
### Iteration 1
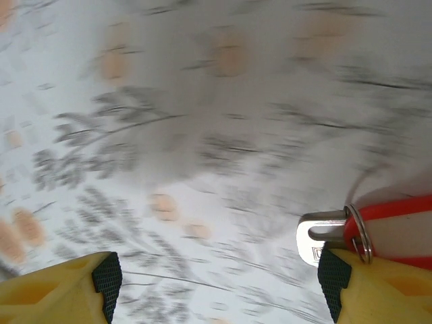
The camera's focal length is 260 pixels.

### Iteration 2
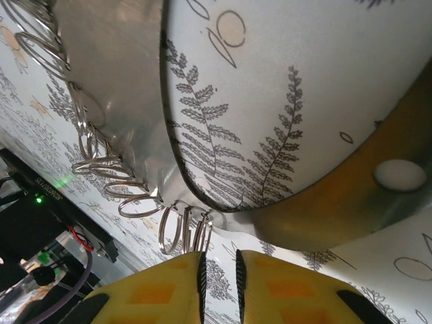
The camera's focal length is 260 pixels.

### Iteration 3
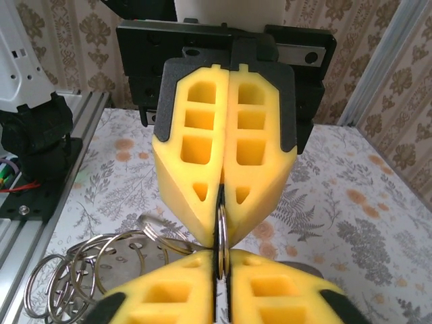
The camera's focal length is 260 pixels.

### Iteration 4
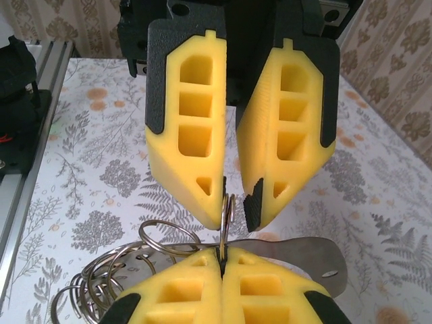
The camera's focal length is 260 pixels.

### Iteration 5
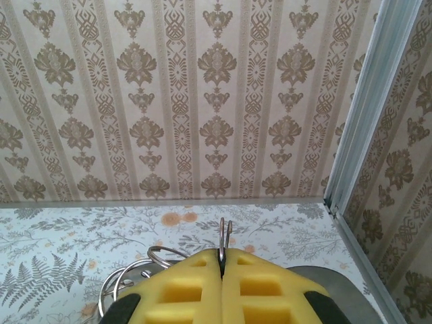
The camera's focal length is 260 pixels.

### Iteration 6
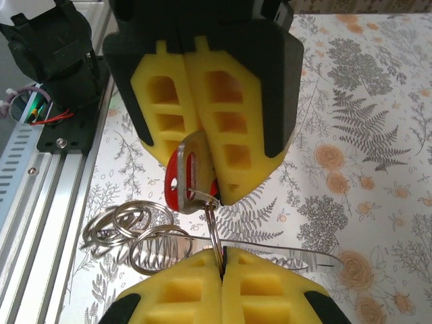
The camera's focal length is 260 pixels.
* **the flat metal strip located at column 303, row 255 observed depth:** 295 mm
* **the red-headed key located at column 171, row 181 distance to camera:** 76 mm
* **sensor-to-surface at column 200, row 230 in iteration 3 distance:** 87 mm
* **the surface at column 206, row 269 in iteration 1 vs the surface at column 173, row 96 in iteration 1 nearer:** the surface at column 173, row 96 in iteration 1
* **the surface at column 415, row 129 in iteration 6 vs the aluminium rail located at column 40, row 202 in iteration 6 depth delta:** 65 mm
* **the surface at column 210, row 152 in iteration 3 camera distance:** 95 mm
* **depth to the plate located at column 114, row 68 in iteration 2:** 86 mm
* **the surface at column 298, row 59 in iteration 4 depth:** 93 mm
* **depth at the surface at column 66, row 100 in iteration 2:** 129 mm
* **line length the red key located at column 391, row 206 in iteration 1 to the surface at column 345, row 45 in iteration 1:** 49 mm
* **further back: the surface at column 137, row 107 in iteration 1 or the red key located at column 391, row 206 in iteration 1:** the surface at column 137, row 107 in iteration 1
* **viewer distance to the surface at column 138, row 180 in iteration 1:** 117 mm
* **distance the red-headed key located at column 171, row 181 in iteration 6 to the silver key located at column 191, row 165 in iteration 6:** 9 mm
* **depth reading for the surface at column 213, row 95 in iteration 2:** 70 mm
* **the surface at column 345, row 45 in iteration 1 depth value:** 69 mm
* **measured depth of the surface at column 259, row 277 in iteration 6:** 70 mm
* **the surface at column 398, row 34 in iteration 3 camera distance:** 667 mm
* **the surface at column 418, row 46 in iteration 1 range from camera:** 64 mm
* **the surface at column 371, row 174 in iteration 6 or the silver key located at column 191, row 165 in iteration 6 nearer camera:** the silver key located at column 191, row 165 in iteration 6
